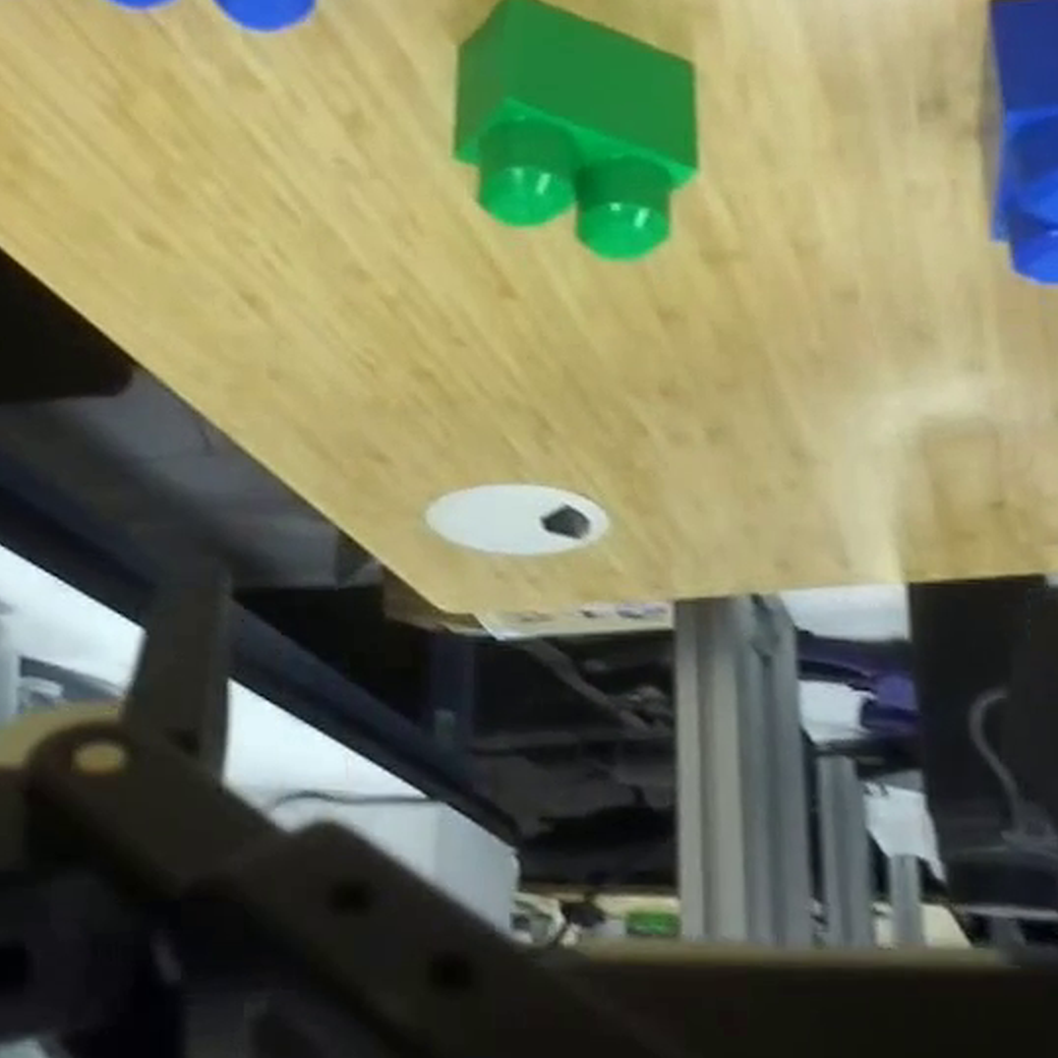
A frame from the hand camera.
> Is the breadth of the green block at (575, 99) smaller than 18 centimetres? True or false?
true
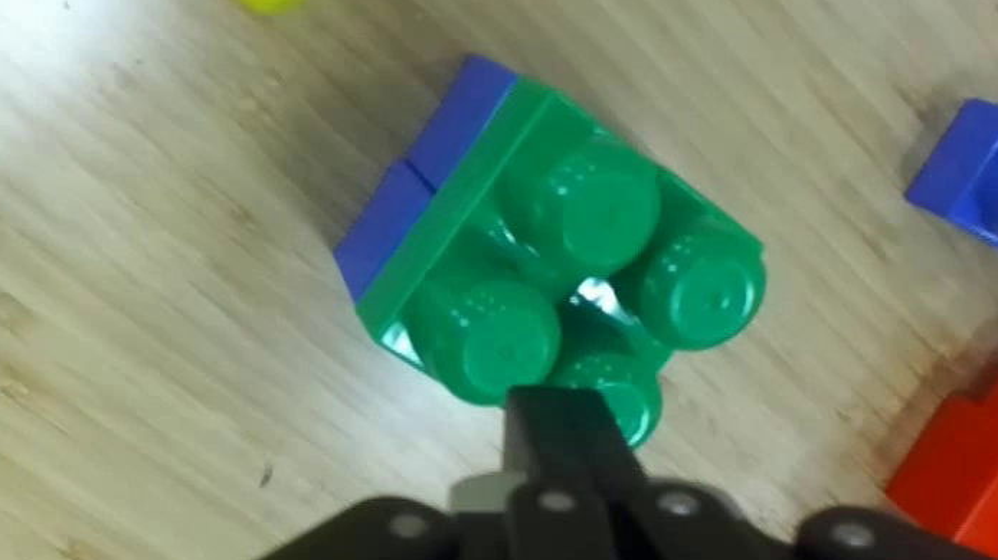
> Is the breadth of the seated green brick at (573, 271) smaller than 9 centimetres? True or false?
true
